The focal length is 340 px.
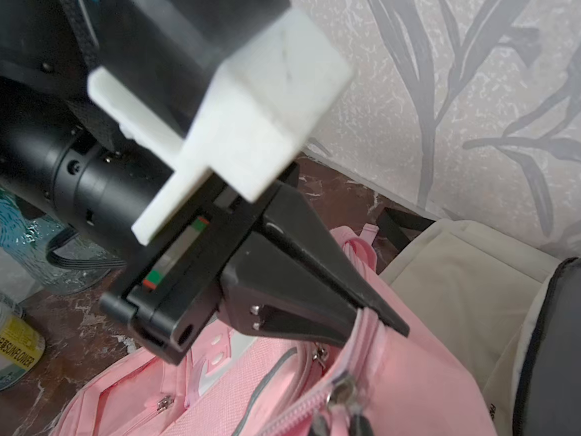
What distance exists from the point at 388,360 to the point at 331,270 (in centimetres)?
3.8

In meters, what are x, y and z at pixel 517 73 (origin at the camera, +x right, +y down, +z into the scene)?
(0.276, -0.163, 0.383)

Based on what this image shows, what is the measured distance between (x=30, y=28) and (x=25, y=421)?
19.87 inches

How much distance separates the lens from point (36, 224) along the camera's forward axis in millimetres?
557

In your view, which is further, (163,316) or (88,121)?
(88,121)

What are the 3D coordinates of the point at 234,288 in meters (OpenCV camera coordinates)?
(-0.019, 0.024, 0.125)

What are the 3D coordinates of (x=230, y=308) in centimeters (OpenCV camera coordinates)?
(-2.3, 3.5, 14.1)

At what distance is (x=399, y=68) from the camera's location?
0.52 m

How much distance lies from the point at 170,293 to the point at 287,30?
0.280 ft

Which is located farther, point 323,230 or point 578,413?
point 578,413

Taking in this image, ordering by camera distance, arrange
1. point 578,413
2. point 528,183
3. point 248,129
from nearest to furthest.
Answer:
point 248,129 < point 578,413 < point 528,183

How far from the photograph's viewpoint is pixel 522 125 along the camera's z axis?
40.4cm

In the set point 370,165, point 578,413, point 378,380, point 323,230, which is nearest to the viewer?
point 378,380

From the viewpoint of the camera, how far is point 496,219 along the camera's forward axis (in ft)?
1.62

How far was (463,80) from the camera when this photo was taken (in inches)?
17.40

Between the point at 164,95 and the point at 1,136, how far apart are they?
0.435ft

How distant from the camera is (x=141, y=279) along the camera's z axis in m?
0.12

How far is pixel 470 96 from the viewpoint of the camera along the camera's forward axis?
0.44m

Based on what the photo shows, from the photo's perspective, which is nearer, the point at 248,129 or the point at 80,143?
the point at 248,129

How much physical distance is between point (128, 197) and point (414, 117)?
0.49 meters

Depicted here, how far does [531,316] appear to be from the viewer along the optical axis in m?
0.31

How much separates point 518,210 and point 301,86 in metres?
0.51

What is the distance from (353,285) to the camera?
13.5 centimetres
